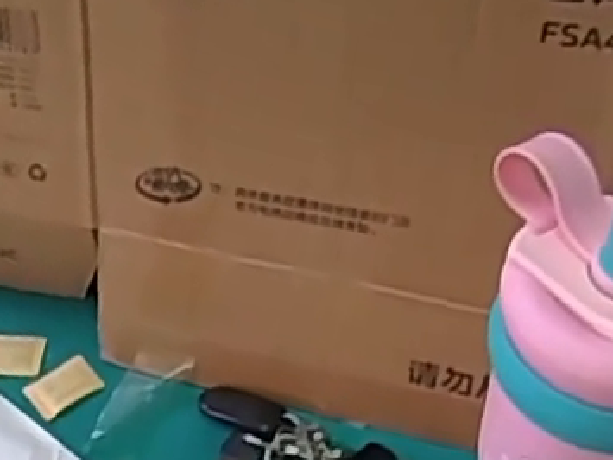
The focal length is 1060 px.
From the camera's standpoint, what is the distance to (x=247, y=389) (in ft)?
2.40

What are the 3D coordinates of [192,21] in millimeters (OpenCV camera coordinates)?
(-65, -119, 604)

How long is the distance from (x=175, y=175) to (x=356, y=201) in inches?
4.64

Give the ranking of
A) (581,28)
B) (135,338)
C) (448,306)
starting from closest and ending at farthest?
(581,28), (448,306), (135,338)

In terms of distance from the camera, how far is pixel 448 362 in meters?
0.69

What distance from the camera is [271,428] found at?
705 millimetres

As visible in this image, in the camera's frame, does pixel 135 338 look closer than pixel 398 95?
No

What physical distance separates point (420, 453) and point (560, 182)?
284 mm

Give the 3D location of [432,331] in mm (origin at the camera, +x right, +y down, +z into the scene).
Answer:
(78, 63, 678)

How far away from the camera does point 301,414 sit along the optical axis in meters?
0.72

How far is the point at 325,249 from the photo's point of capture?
2.185 ft

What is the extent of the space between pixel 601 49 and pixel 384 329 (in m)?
0.22

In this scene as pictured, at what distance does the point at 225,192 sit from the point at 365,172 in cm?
9.4

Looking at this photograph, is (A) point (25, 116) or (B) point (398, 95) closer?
(B) point (398, 95)

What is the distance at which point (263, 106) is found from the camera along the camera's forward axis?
0.62m

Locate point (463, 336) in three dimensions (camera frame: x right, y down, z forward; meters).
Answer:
(0.097, 0.066, 0.676)

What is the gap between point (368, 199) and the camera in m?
0.64

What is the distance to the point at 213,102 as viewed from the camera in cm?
63.7

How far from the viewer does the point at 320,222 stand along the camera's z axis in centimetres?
66.0

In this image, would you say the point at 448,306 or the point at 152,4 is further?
the point at 448,306

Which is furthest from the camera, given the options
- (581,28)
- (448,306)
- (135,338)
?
(135,338)

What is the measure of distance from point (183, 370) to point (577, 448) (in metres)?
0.33

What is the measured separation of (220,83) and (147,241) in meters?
0.14
